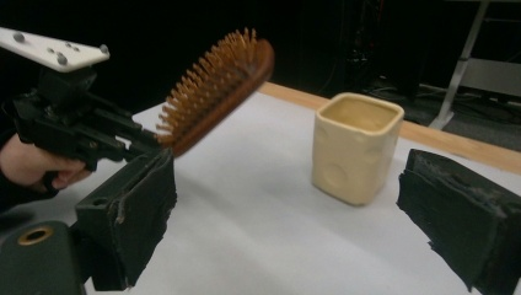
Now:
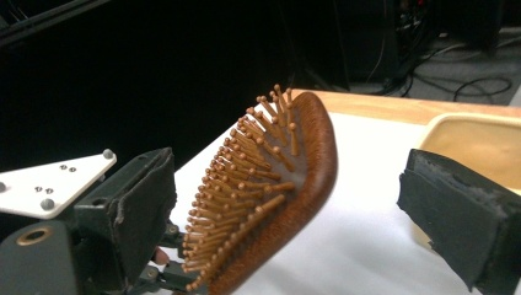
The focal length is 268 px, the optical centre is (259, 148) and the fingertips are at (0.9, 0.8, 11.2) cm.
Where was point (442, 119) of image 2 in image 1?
[343, 97]
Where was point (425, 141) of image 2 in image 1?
[327, 109]
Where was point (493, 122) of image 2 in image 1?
[372, 103]
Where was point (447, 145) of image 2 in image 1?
[346, 118]
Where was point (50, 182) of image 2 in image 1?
[60, 50]
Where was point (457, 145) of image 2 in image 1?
[352, 119]
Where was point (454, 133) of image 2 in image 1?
[351, 109]
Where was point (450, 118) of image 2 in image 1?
[348, 97]
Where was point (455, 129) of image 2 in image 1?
[351, 106]
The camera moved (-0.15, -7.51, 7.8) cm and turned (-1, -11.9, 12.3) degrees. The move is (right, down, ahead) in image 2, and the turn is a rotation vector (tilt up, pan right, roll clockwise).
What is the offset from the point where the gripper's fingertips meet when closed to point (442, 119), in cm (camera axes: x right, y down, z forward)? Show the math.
Match in image 1: (343, 97)
Lens distortion: small
Without the rotation = (343, 97) rotated by (1, 11.9, -12.3) degrees = (394, 63)
Shift in y = 63 - 119 = -56 px
Pixels from centre = 63 - 148 = -85 px
Depth = (focal length * move down - pixels from centre * move ahead) / shift = (268 * (-7.51) - (-85) * 7.8) / (-56) = (-2012.68 - (-663)) / (-56) = -1349.68 / (-56) = 24.1 cm
Right of the camera ≈ 16.7 cm
Down from the camera ≈ -2.6 cm
Offset = (right, down, depth) - fingertips = (16.7, -2.6, 24.1) - (0.9, 0.8, 11.2) = (15.8, -3.4, 12.9) cm
Is that point where the fingertips would close? no
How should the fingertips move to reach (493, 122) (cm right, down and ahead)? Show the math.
Match in image 1: (372, 103)
Lens distortion: small
Without the rotation = (372, 103) rotated by (1, 11.9, -12.3) degrees = (430, 60)
Shift in x = 430 - 493 = -63 px
Pixels from centre = 430 - 259 = 171 px
Depth = (focal length * move right - pixels from centre * move ahead) / shift = (268 * (-0.15) - 171 * 7.8) / (-63) = (-40.2 - 1333.8) / (-63) = -1374 / (-63) = 21.8 cm
Right of the camera ≈ 19.3 cm
Down from the camera ≈ -2.1 cm
Offset = (right, down, depth) - fingertips = (19.3, -2.1, 21.8) - (0.9, 0.8, 11.2) = (18.4, -2.9, 10.6) cm
Is that point where the fingertips would close? no
